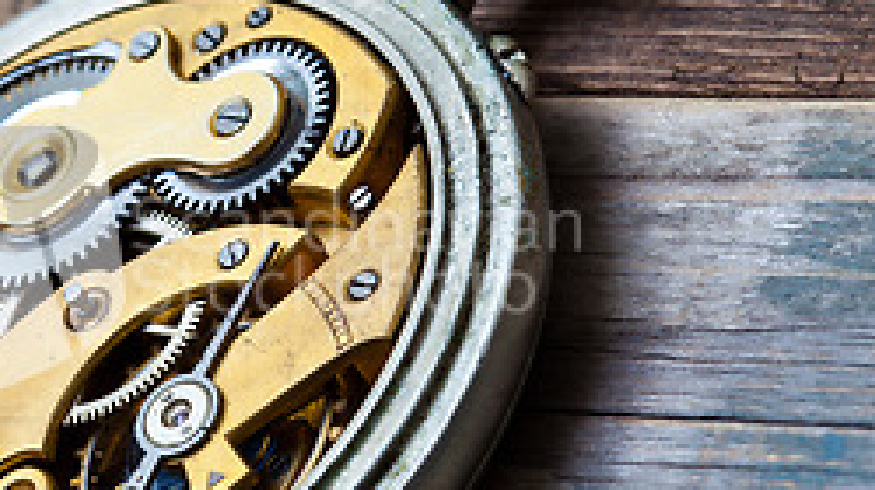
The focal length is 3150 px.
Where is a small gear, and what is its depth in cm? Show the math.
Location: (155, 330)
Edges: (124, 407), (180, 218)
Span in pixels = sqrt((180 - 124)**2 + (407 - 218)**2) = 197 px
Actual span ~ 1.0 cm
Depth = focal length * actual span / span in pixels = 3150 * 1.0 / 197 = 16.0 cm
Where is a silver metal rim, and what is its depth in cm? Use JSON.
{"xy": [358, 474], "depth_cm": 15.1}
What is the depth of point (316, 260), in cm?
15.9
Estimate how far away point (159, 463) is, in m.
0.16
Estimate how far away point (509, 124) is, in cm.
15.9
